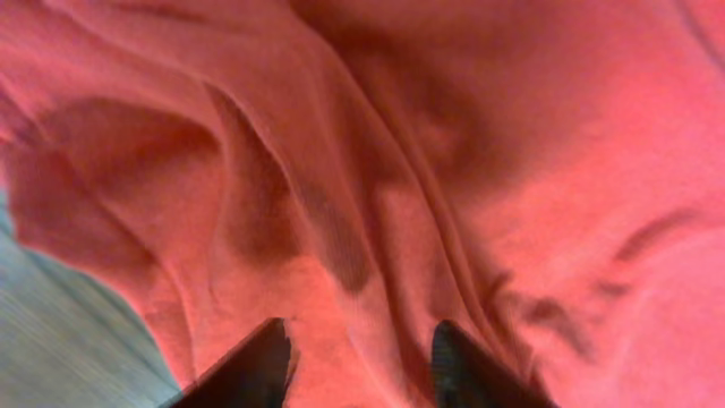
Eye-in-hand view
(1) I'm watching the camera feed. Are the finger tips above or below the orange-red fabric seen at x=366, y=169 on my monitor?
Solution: In the picture, the finger tips are below the orange-red fabric seen at x=366, y=169.
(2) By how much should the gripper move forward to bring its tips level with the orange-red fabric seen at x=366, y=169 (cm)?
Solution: Close to 3.6 centimetres.
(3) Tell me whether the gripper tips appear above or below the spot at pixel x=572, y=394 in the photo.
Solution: The gripper tips appear above the spot at pixel x=572, y=394 in the photo.
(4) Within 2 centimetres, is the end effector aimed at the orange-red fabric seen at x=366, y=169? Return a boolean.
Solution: False
